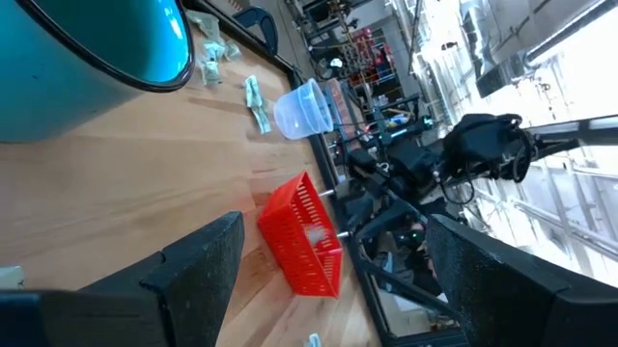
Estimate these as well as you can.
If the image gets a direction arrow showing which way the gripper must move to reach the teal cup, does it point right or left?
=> left
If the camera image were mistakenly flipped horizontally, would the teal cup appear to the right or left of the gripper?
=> right
